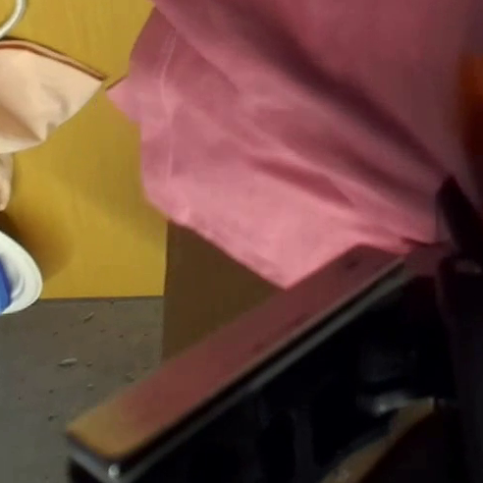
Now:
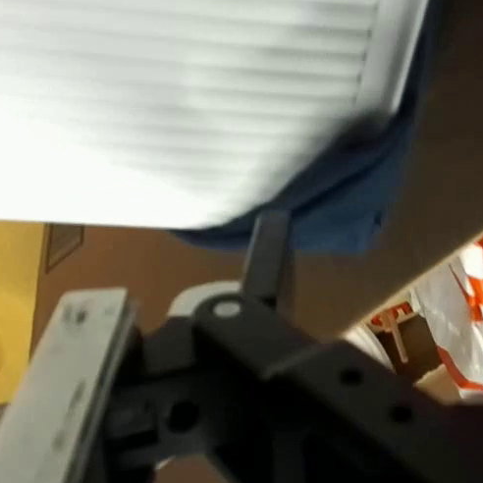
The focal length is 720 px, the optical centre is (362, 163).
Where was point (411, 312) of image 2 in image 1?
hidden
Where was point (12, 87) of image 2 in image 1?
hidden
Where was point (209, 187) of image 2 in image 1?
out of view
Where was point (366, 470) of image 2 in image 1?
on the gripper
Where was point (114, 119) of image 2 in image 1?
out of view
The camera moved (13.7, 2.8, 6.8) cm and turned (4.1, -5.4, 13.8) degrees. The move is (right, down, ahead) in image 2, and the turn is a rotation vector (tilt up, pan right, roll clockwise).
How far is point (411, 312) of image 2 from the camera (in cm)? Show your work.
Match in image 1: hidden, so can't triangulate
Depth by eye ≈ 66.6 cm
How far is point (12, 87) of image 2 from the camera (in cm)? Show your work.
Match in image 1: hidden, so can't triangulate
Depth by eye ≈ 16.5 cm
